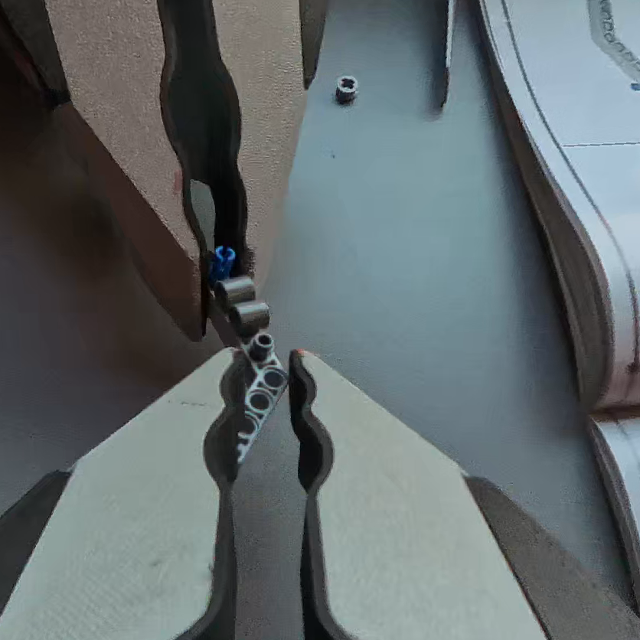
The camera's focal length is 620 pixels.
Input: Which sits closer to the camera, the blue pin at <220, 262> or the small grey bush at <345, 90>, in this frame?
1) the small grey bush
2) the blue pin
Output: 2
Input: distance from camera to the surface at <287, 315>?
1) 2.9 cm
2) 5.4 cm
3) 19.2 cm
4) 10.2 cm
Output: 3
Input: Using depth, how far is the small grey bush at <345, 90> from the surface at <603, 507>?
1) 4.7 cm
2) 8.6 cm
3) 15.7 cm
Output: 3
